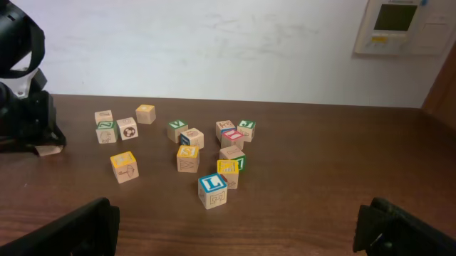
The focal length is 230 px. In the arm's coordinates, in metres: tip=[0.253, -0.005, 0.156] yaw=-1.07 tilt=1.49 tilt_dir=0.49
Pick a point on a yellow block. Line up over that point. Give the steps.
Yellow block: at (226, 166)
Spot straight below the gripper: below the picture
Gap right in the picture ≈ 0.005 m
Gap up in the picture ≈ 0.201 m
Picture right, in the arm's axes = (cos(yaw), sin(yaw)) = (cos(-1.07), sin(-1.07)) = (0.480, -0.877)
Picture up, in the arm's axes = (-sin(yaw), cos(yaw)) = (0.877, 0.480)
Move = gap right * picture right + gap up * picture up = 0.005 * (0.480, -0.877) + 0.201 * (0.877, 0.480) = (0.179, 0.092) m
Target = tip + move = (0.253, -0.005) + (0.179, 0.092) = (0.432, 0.087) m
Distance to move = sqrt(0.179^2 + 0.092^2) = 0.201 m
Already lined up (within 0.02 m)? 0.201 >= 0.02, so no
